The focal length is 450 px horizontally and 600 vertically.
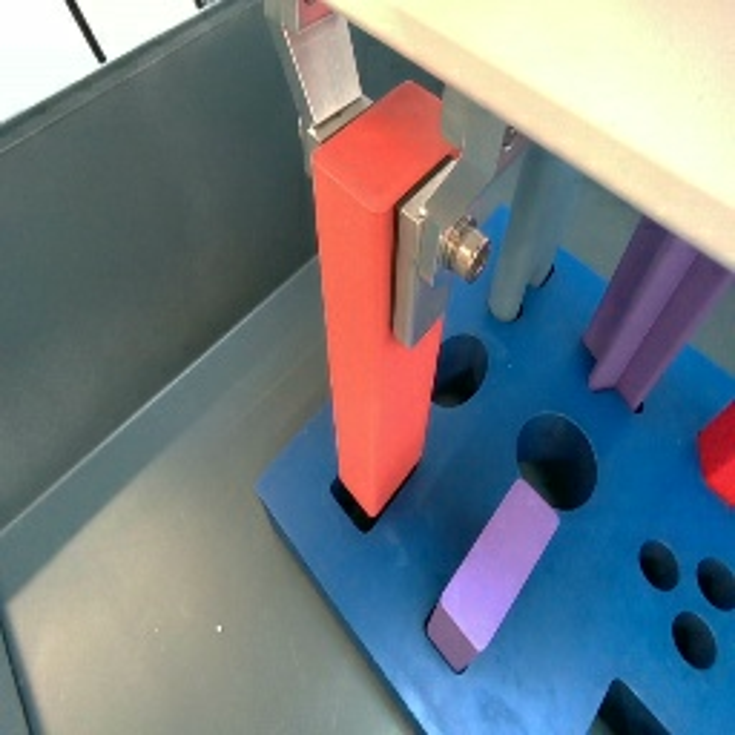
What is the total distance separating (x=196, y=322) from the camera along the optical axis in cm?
32.5

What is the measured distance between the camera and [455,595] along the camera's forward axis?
0.167 metres

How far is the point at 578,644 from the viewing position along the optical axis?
20.5cm

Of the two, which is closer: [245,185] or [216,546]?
[216,546]

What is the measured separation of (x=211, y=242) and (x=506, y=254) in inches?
7.67

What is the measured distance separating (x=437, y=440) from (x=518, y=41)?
7.60 inches

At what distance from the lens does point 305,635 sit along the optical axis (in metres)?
0.255

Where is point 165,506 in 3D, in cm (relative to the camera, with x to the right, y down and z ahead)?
(-12.6, 6.8, 28.9)

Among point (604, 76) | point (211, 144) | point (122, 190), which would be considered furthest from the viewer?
point (211, 144)

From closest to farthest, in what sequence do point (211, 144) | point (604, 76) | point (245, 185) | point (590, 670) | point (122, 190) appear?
point (604, 76)
point (590, 670)
point (122, 190)
point (211, 144)
point (245, 185)

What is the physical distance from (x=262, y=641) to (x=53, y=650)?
121mm

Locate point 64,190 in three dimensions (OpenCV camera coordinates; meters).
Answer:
(-0.161, -0.072, 0.242)

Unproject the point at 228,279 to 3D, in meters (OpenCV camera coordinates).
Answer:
(-0.096, -0.048, 0.329)

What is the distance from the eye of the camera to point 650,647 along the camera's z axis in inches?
8.01

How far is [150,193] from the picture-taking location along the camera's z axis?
10.67 inches

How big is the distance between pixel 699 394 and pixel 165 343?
13.35 inches

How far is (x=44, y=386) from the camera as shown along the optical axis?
10.69 inches

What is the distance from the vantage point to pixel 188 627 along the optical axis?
25.8cm

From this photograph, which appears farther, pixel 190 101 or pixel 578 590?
pixel 190 101

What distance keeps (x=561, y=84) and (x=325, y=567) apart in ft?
0.638

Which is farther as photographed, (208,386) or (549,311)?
(208,386)

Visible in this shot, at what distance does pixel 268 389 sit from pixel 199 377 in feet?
0.173

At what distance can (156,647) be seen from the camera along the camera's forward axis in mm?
254
